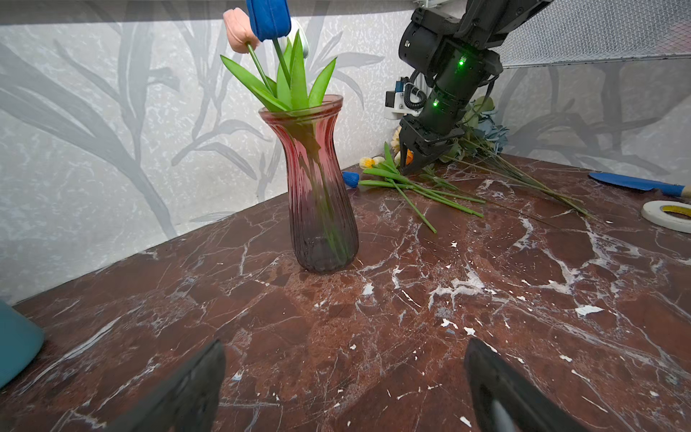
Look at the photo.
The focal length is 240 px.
After spinning the image a half circle, would the pink tulip at (238, 29) lie right or left of centre? right
For 'the gripper does not have the pink tulip at (238, 29) on its ___ side' to be accurate in the camera view, which word goes in the blank, left or right? right
